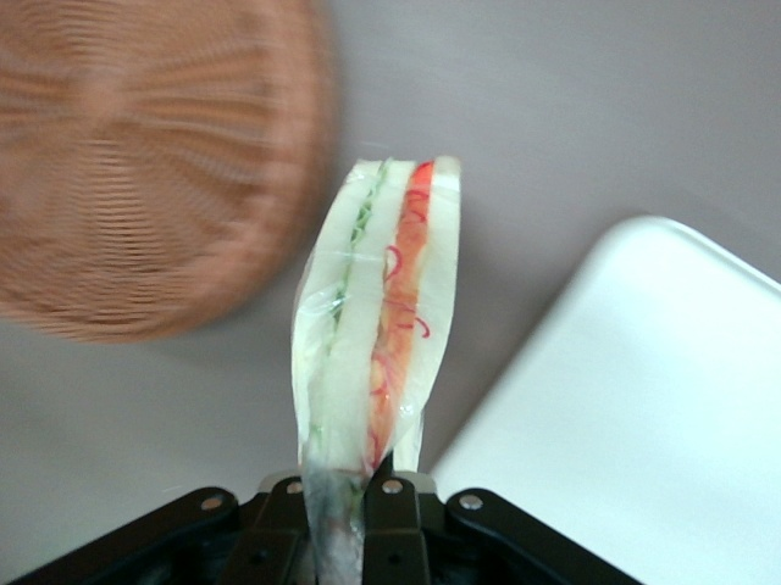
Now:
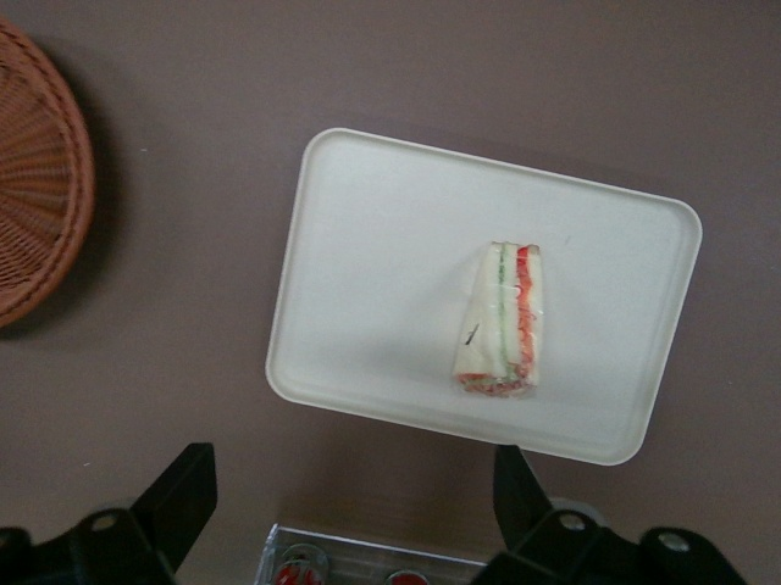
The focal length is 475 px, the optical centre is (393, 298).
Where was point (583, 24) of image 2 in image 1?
out of view
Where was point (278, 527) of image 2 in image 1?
out of view
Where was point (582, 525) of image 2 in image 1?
on the gripper
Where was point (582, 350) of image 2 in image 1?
out of view
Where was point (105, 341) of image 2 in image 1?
[236, 369]
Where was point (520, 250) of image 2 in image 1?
out of view
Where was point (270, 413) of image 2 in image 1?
hidden
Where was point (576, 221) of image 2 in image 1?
out of view
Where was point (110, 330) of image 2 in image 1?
[246, 359]
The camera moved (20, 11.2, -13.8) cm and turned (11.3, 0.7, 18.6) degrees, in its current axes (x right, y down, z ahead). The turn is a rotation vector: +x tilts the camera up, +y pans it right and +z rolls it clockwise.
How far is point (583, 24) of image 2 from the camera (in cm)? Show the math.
Same point in image 1: out of view, so can't triangulate
Depth ≈ 42.2 cm
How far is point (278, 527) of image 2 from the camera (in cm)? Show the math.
Same point in image 1: out of view, so can't triangulate
Depth ≈ 49.1 cm
